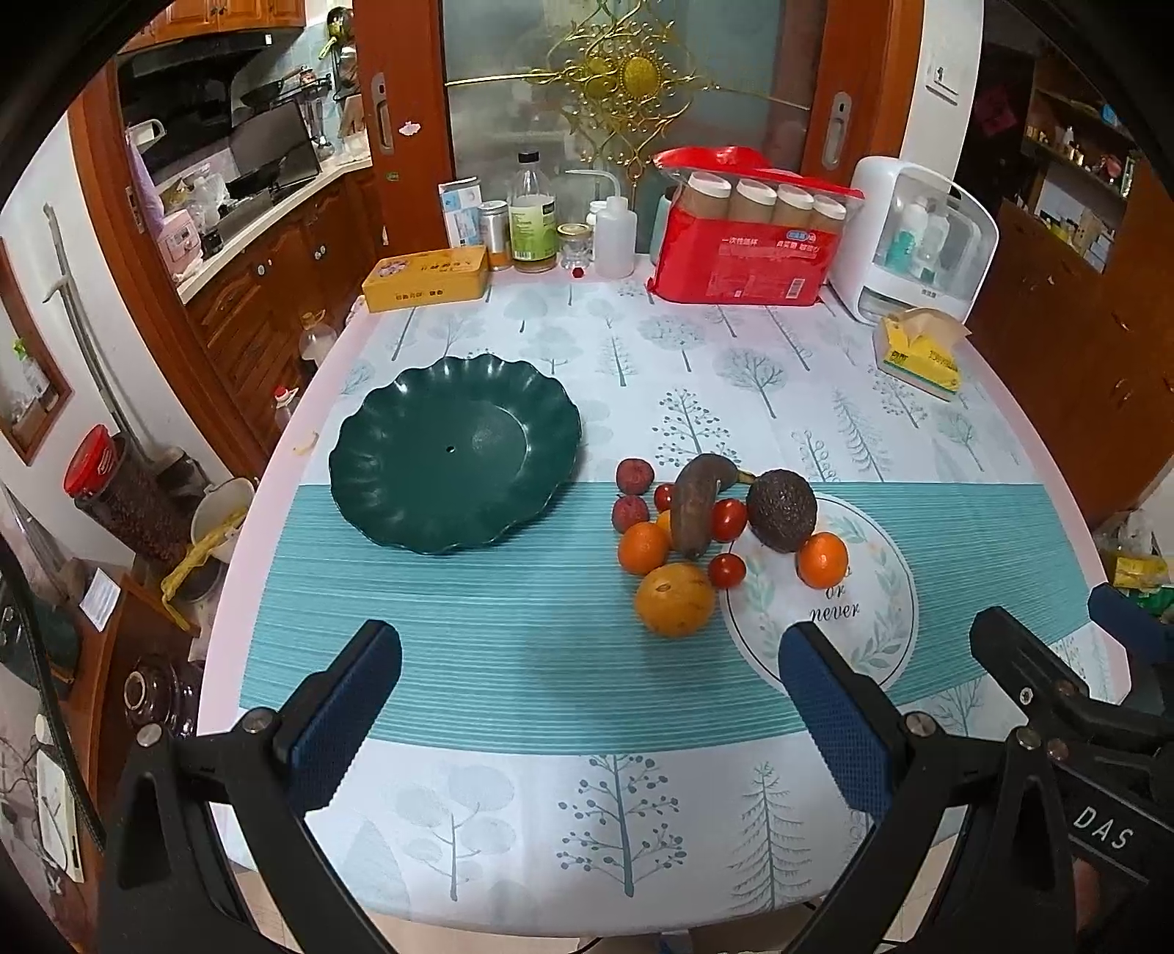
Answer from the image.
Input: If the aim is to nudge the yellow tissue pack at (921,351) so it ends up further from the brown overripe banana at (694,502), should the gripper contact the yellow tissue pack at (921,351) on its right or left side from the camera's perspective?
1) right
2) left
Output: 2)
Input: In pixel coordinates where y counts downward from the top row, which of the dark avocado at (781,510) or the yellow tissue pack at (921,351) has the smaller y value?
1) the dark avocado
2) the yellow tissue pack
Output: 2)
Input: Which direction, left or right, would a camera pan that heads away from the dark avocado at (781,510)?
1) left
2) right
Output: 1)
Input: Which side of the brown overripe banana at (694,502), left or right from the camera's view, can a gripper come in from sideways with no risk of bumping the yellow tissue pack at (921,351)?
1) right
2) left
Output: 2)
